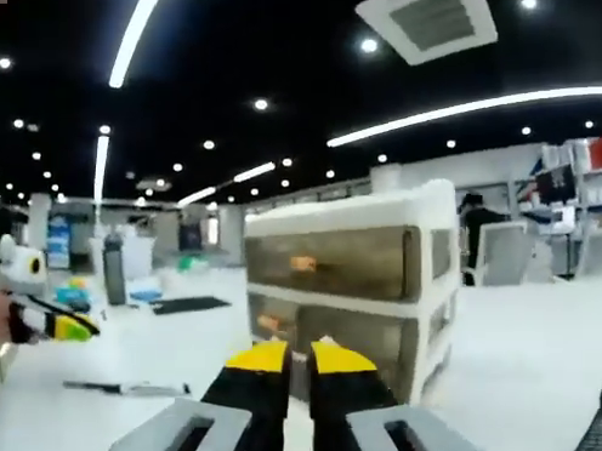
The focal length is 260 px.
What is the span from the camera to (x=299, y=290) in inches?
10.02

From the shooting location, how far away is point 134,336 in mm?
439

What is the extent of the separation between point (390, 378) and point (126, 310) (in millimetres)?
763

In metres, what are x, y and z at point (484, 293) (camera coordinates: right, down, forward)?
(0.577, 0.217, 0.639)

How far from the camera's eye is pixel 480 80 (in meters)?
2.253

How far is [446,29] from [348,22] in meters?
0.846

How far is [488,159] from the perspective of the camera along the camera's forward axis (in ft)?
12.992

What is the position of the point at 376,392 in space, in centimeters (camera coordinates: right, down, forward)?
(2.3, 5.2, 6.5)

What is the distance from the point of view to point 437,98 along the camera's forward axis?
2845mm

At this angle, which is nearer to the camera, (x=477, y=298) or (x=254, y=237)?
(x=254, y=237)

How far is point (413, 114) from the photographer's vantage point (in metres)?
3.262

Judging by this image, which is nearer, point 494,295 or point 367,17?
point 494,295

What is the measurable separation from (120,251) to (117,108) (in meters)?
3.110

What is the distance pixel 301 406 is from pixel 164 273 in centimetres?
88.5

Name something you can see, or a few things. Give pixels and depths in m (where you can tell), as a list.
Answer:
- dark pen (125, 387): 0.227 m
- desk (92, 421)

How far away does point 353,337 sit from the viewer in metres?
0.207

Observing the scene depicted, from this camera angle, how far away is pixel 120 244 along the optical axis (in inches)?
27.62

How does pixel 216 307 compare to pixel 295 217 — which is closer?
pixel 295 217
